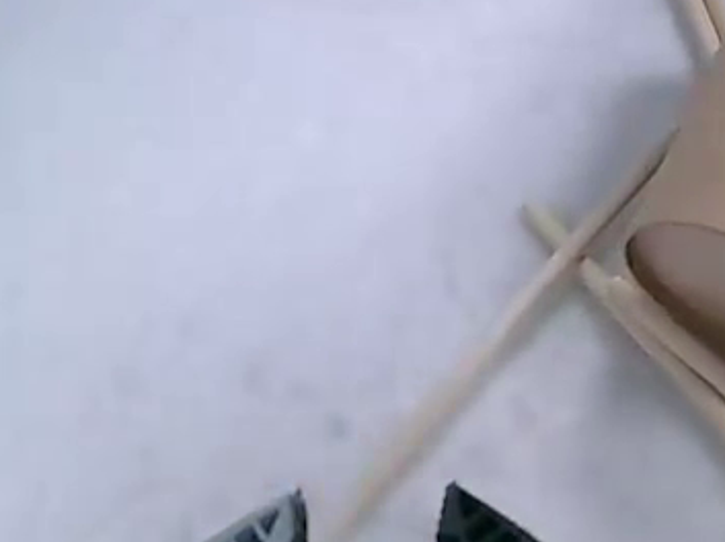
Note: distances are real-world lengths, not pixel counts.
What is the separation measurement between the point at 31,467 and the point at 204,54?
0.13 meters

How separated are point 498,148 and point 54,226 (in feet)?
0.40

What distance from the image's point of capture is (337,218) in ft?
0.77

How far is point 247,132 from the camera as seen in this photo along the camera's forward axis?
0.26 metres

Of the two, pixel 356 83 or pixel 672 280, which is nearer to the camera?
pixel 672 280

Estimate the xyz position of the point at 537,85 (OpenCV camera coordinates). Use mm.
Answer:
(44, -46, 239)

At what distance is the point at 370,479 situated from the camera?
20.0cm

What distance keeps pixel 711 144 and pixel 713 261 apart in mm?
20

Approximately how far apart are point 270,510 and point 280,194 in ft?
0.41

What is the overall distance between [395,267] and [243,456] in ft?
0.19

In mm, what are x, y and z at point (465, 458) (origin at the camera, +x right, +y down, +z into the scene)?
(22, 40, 198)

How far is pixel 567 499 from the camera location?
0.619 ft

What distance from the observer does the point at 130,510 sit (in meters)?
0.21

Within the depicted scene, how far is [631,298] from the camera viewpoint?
204 mm

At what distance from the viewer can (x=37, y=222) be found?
10.17 inches

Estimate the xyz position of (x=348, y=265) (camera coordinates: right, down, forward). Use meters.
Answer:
(-0.004, -0.001, 0.227)

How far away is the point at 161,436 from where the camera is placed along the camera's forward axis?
217 millimetres

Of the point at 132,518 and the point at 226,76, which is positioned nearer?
the point at 132,518

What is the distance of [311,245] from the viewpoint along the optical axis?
0.764 feet

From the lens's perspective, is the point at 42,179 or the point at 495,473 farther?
the point at 42,179

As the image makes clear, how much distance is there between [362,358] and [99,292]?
7.5 centimetres
